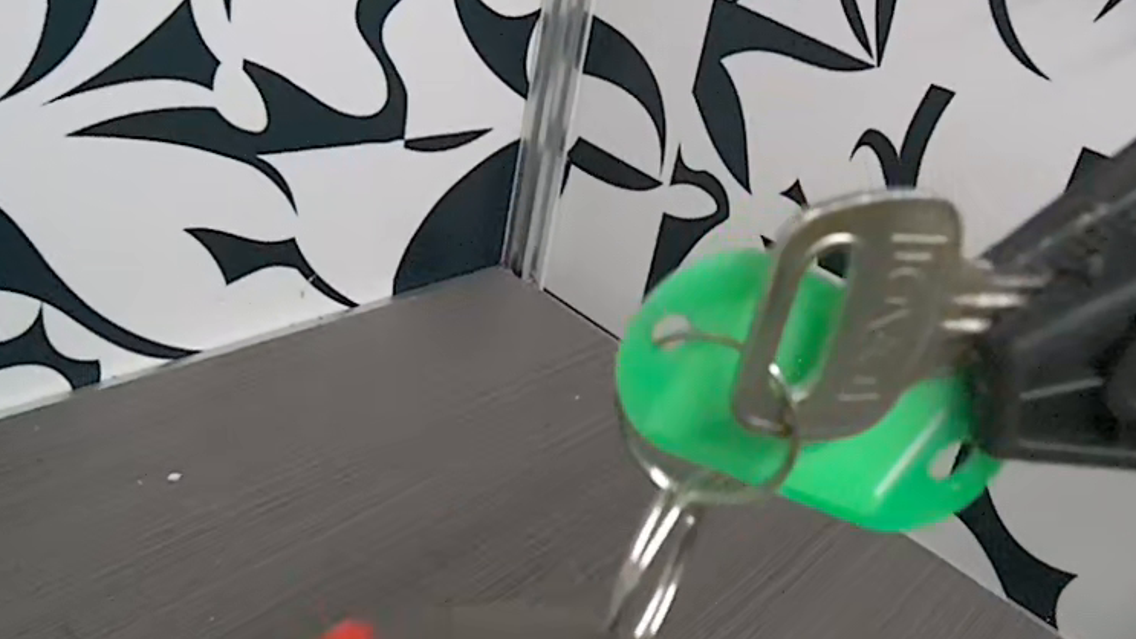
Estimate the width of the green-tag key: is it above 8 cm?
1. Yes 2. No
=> 2.
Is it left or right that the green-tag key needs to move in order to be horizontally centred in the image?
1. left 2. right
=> 1.
